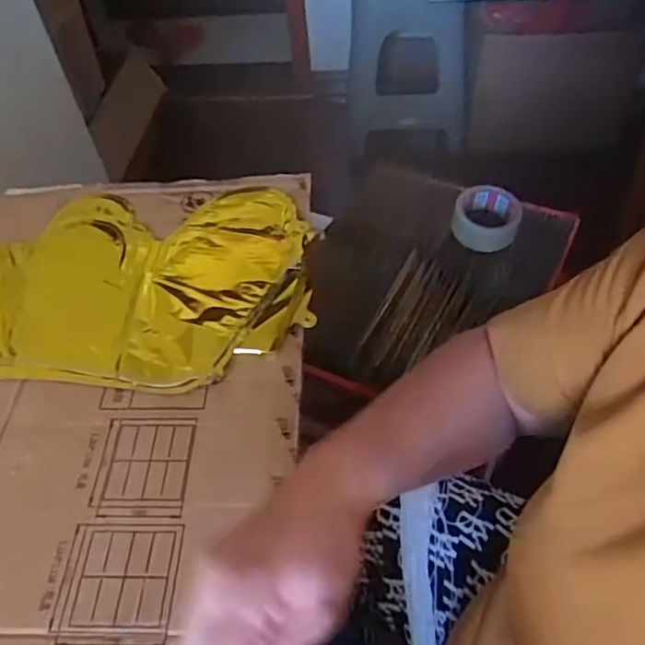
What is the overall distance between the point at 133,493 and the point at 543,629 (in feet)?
1.018

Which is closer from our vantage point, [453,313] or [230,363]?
[230,363]

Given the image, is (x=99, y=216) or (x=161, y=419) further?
(x=99, y=216)

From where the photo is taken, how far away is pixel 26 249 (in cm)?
64.8

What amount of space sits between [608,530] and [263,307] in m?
0.374

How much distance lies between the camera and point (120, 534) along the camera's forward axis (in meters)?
0.454

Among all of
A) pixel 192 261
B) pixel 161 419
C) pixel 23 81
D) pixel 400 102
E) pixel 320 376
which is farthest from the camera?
pixel 400 102

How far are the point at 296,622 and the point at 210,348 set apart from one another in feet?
1.021

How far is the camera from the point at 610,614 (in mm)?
264

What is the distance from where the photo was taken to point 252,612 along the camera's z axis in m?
0.276

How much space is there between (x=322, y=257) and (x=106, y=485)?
585 millimetres

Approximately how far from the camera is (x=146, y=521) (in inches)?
18.11

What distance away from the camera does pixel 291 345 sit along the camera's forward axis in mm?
561

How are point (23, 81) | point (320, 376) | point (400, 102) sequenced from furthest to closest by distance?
1. point (400, 102)
2. point (23, 81)
3. point (320, 376)

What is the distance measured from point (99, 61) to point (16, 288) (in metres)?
1.796

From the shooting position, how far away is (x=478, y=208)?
1.036 metres

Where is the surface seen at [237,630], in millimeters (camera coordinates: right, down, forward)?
(-38, 136, 273)

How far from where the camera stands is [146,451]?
0.497 meters

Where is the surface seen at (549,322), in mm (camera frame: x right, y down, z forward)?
(134, 0, 364)

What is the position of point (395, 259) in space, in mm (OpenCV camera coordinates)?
(120, -103, 1012)

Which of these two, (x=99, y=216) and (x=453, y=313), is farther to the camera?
(x=453, y=313)

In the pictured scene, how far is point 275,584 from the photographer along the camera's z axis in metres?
0.282

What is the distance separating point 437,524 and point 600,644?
37.6 centimetres
